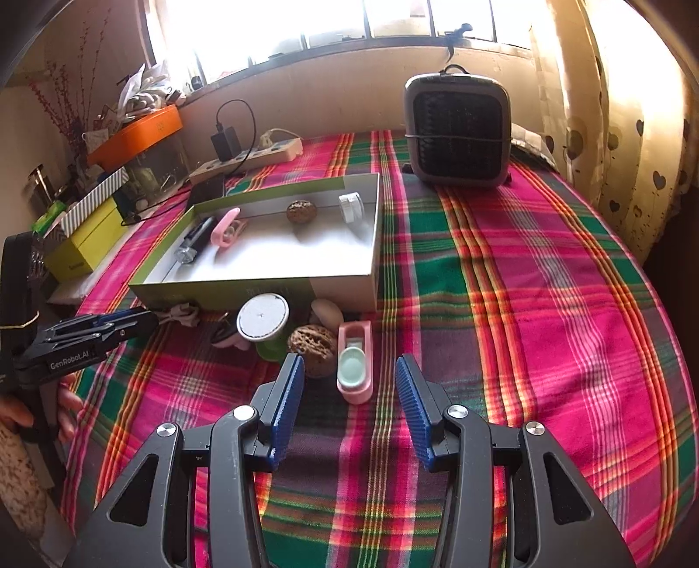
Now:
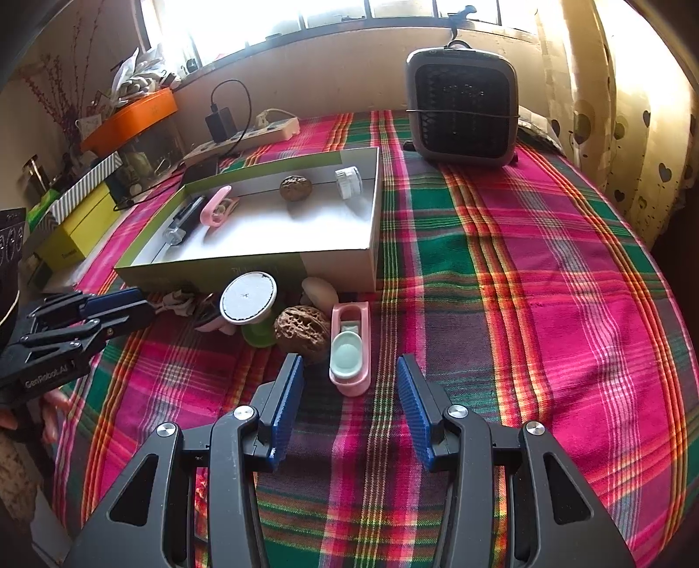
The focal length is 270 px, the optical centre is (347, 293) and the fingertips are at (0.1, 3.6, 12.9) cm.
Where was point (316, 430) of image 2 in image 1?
[324, 434]
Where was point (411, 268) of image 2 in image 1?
[408, 289]
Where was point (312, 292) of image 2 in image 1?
[321, 312]
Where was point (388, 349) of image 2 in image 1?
[388, 362]
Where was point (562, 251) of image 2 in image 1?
[550, 269]
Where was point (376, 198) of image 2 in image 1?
[377, 222]
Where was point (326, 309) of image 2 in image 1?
[333, 328]
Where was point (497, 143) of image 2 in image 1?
[491, 165]
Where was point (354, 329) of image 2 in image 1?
[358, 345]
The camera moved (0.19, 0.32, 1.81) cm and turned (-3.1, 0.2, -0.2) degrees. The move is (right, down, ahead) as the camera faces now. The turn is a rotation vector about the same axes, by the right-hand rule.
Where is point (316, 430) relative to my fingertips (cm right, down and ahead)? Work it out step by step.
Match in image 1: (324, 434)
Lens distortion: too large to triangulate
Depth by eye: about 11.4 cm
Right of the camera: about -1.5 cm
Down from the camera: about 6.4 cm
From the fingertips = (right, down, depth) - fingertips = (-1.5, 6.4, 11.4) - (0.1, 3.6, 12.9) = (-1.6, 2.8, -1.5) cm
Between the fingers? no
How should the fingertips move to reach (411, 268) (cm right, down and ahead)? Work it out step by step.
Match in image 1: (408, 289)
Lens distortion: small
Without the rotation = (408, 289) rotated by (3.1, -0.2, 0.2) degrees = (407, 275)
Parallax in y = 275 - 268 = 7 px, too small to triangulate
Depth by eye: about 16.7 cm
Right of the camera = (x - centre x) * depth / focal length = (411 - 347) * 16.7 / 270 = 4.0 cm
Down from the camera = (y - centre y) * depth / focal length = (268 - 293) * 16.7 / 270 = -1.5 cm
From the fingertips = (right, down, depth) - fingertips = (4.0, -1.5, 16.7) - (0.1, 3.6, 12.9) = (3.9, -5.1, 3.8) cm
Between the fingers? no
